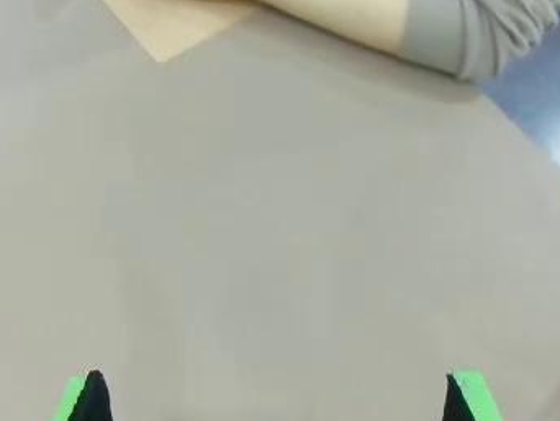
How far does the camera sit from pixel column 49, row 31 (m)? 0.553 meters.
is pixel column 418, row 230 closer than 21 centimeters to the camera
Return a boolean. False
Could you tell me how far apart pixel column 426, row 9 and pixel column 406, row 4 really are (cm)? 1.9 centimeters.
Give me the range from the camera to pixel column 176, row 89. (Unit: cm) 54.1 centimeters.
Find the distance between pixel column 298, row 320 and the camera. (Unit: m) 0.468 meters.
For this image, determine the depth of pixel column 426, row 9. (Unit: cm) 53.6 centimeters.
